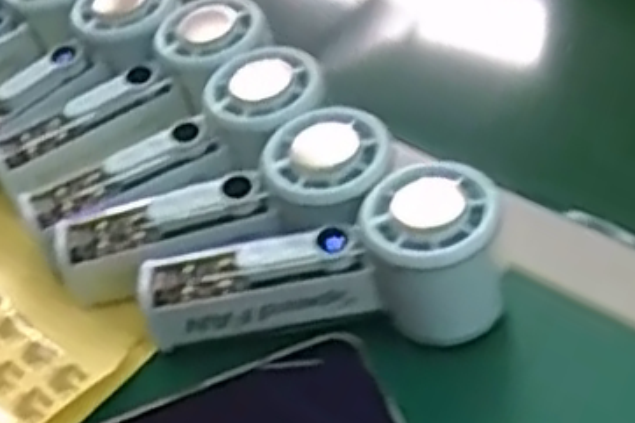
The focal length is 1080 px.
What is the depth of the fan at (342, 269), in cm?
45.4
